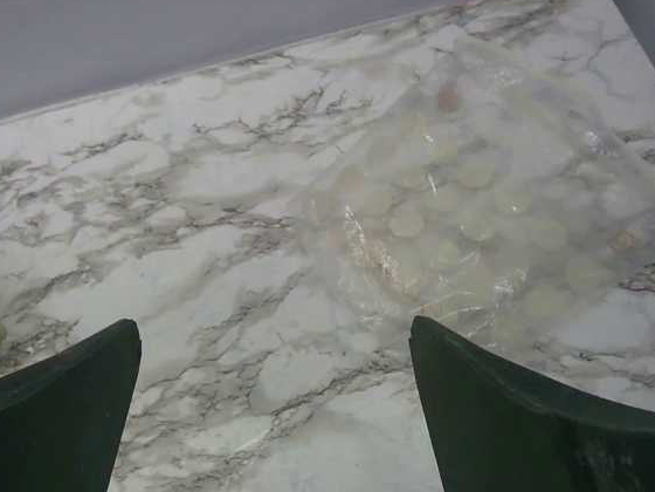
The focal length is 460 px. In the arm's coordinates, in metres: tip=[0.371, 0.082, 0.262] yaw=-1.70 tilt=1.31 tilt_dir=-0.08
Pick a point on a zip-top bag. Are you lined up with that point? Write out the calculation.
Zip-top bag: pixel (488, 209)
Where the gripper would land, going straight down: (346, 421)
Offset right in the picture ≈ 0.140 m
Offset up in the picture ≈ 0.178 m
Picture right, in the arm's axes = (cos(yaw), sin(yaw)) = (cos(-1.70), sin(-1.70)) = (-0.129, -0.992)
Picture up, in the arm's axes = (-sin(yaw), cos(yaw)) = (0.992, -0.129)
Move = offset right * picture right + offset up * picture up = 0.140 * (-0.129, -0.992) + 0.178 * (0.992, -0.129) = (0.159, -0.162) m
Target = tip + move = (0.371, 0.082) + (0.159, -0.162) = (0.530, -0.080) m
Distance to move = sqrt(0.159^2 + (-0.162)^2) = 0.227 m
Lined up (within 0.02 m)? 0.227 >= 0.02, so no
